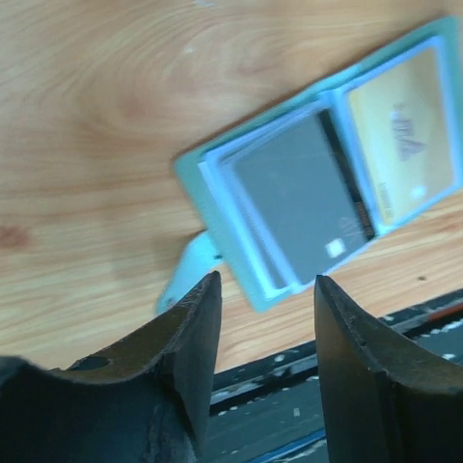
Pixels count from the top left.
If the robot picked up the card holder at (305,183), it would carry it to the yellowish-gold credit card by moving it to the right in the frame.
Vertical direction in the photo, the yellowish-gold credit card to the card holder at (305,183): down.
